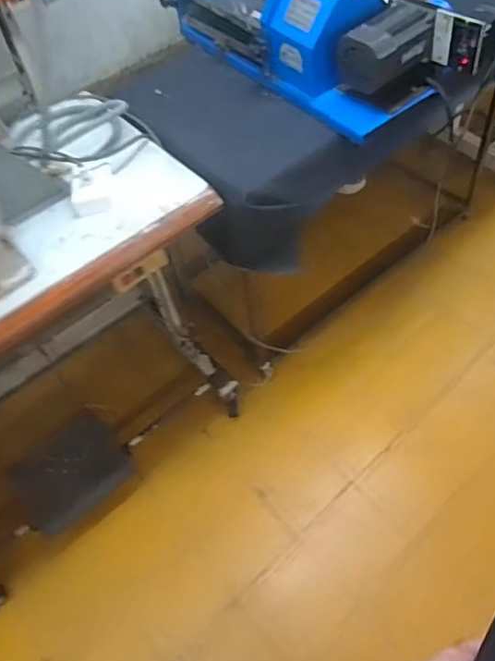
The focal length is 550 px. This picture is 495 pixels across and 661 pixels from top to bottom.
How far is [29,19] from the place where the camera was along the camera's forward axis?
199.7cm

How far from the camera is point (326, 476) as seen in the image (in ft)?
4.812

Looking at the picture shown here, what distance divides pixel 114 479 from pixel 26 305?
64.2cm

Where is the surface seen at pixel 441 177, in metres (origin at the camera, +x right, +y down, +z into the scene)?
(0.630, -0.497, 1.723)

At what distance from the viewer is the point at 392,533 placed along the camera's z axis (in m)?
1.374

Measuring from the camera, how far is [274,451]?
4.958 feet

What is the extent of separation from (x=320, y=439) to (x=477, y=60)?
0.987 m

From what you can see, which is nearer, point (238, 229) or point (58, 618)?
point (238, 229)

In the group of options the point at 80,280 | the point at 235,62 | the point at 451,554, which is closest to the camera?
the point at 80,280

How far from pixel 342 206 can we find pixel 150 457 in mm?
984

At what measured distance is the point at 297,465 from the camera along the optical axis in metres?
1.489

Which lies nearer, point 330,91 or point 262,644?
point 330,91

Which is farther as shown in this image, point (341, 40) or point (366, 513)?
point (366, 513)

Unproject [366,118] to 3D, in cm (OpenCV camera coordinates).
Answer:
(23.5, -41.9, 105.1)

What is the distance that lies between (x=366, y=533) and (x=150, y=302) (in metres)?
0.847

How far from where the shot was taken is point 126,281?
3.289 feet

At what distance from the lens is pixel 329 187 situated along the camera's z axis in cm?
108.2

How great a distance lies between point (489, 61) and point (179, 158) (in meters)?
0.638

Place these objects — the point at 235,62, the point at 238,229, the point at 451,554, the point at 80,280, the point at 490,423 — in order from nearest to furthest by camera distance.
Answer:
1. the point at 80,280
2. the point at 238,229
3. the point at 235,62
4. the point at 451,554
5. the point at 490,423

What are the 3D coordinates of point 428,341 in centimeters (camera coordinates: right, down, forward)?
(53.6, 3.2, 160.3)

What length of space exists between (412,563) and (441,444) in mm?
315

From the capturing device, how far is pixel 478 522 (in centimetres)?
137.5

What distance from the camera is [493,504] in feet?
4.575
